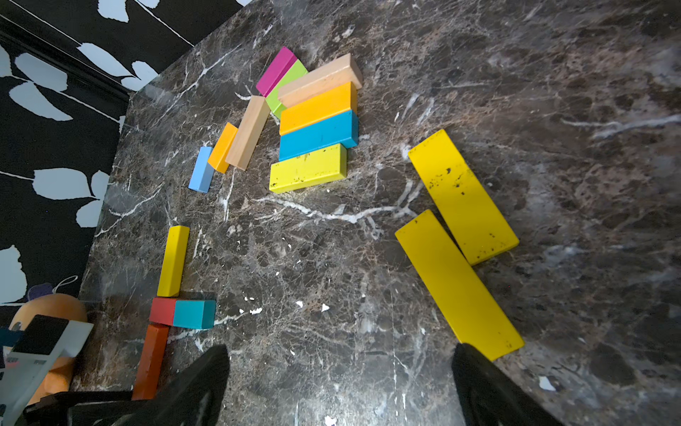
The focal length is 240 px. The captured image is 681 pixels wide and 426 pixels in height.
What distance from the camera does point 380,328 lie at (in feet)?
0.605

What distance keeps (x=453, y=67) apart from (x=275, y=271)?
0.784 feet

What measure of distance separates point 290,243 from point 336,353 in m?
0.105

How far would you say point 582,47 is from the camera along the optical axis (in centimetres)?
15.8

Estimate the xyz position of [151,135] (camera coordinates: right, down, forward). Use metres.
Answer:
(-0.390, -0.163, 0.503)

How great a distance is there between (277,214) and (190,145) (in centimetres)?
25.3

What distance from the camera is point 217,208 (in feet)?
1.069

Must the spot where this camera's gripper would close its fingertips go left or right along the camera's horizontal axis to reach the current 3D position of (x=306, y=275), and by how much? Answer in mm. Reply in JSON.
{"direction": "left", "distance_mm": 29}

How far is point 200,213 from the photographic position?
344mm

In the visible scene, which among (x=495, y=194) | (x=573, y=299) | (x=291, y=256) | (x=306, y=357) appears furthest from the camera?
(x=291, y=256)

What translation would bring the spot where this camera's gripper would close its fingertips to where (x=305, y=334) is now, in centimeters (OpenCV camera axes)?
(-2.9, 4.7, 12.1)

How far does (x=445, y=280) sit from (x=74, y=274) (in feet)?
2.582

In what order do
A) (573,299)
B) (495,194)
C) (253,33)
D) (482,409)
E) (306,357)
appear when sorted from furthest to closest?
1. (253,33)
2. (306,357)
3. (495,194)
4. (573,299)
5. (482,409)

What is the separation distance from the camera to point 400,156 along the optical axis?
0.206m

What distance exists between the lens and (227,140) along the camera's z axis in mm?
324

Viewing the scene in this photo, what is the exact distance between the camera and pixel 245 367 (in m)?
0.243

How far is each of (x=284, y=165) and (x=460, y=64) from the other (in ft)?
0.593

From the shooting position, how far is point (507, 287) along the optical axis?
15.1 cm

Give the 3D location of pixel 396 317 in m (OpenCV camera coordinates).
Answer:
(0.045, 0.069, 0.180)

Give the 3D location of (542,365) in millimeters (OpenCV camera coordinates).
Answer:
(116, 77, 135)

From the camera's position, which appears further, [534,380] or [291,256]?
[291,256]

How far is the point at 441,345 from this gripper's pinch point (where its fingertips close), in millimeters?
101

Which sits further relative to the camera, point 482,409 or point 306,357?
point 306,357

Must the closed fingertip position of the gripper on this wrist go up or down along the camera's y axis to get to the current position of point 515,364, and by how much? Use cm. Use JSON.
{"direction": "down", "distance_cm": 2.9}

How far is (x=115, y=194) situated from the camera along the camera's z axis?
21.03 inches

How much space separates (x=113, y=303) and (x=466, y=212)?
1.873ft

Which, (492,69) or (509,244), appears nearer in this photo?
(509,244)
